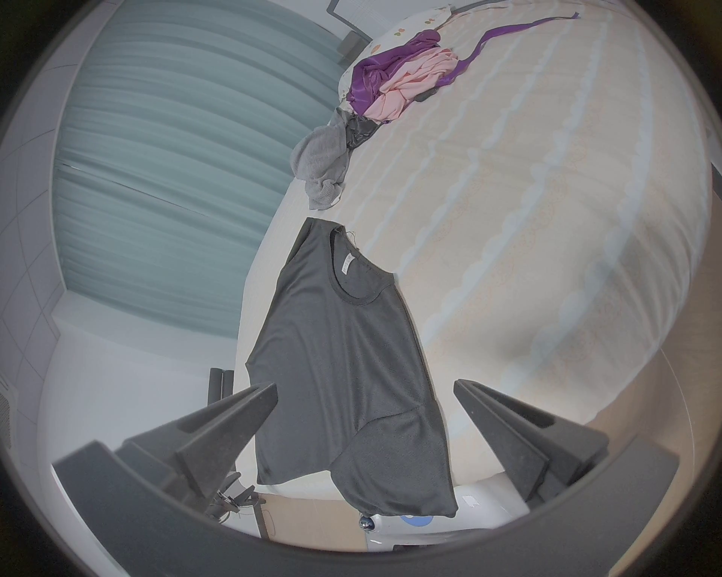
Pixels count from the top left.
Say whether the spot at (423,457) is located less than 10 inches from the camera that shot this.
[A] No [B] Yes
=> B
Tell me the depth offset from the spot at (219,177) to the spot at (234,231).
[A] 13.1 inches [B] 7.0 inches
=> A
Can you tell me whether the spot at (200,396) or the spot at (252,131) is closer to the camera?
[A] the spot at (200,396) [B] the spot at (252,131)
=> B
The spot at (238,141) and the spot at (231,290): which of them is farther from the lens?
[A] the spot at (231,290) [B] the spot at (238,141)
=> A
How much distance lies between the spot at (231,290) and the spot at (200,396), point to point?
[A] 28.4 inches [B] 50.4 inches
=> B
